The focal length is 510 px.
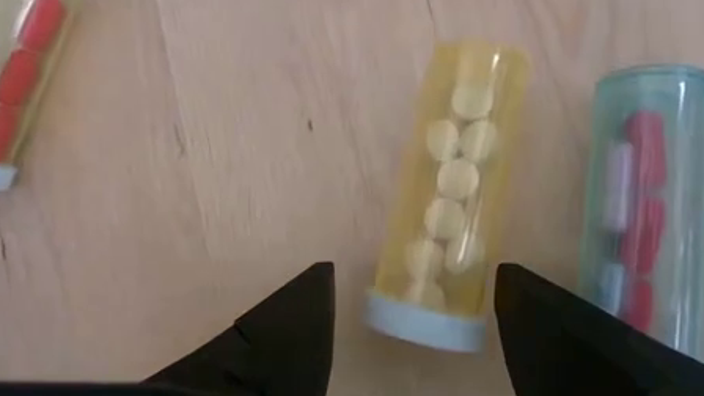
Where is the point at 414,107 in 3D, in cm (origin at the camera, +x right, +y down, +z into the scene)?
(1.6, -2.3, 12.7)

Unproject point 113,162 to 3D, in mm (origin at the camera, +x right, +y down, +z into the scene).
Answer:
(-68, -10, 146)

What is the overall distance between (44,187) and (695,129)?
0.555 ft

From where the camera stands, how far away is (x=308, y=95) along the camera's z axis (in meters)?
0.135

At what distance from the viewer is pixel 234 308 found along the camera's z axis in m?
0.132

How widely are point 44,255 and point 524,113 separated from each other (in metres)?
0.138

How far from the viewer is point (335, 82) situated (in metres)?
0.133

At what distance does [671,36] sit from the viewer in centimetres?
11.4

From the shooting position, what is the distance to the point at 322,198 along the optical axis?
13.1 centimetres

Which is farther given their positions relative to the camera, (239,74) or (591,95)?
(239,74)

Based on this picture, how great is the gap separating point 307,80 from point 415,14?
0.033 metres

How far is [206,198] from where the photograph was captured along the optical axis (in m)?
0.138

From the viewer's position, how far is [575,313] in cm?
7.9

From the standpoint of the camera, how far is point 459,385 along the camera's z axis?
4.63 inches

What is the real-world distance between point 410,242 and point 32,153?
118mm

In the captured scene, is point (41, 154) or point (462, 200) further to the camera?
point (41, 154)

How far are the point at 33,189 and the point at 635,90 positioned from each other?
16.3 cm

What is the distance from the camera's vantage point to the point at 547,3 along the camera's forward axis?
0.122 m

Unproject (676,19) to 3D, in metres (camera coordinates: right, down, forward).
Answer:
(0.075, -0.041, 0.114)

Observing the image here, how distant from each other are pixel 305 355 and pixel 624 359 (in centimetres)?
4.4

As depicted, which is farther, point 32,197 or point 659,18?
point 32,197
